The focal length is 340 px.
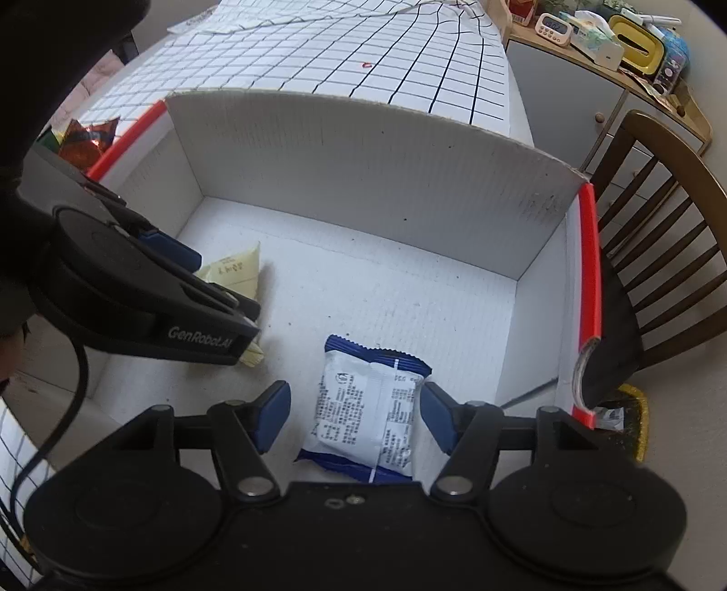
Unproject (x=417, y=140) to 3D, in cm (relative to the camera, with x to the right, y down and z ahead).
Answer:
(3.3, -9.3, 16.7)

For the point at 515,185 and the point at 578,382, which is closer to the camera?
the point at 578,382

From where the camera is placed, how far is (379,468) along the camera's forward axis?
16.7 cm

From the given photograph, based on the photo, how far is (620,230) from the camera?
0.581 meters

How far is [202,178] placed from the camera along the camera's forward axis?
0.811ft

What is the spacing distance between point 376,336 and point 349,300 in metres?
0.032

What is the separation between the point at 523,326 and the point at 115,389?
285 millimetres

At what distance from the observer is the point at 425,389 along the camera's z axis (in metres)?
0.128

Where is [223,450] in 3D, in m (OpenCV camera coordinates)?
(-0.031, 0.032, 0.068)

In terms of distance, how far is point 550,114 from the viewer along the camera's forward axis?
0.576 metres

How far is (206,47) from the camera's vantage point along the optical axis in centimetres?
45.2

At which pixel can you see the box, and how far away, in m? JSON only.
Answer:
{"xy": [363, 150], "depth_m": 0.185}

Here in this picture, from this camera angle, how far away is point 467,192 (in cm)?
18.4

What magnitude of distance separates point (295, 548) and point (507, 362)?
0.190 meters

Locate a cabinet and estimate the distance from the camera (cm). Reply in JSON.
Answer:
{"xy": [567, 105], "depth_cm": 53.6}

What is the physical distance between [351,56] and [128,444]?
528mm

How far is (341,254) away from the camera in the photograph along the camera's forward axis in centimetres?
24.3

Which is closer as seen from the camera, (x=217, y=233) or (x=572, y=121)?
(x=217, y=233)

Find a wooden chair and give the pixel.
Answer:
(658, 227)

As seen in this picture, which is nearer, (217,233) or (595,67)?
(217,233)
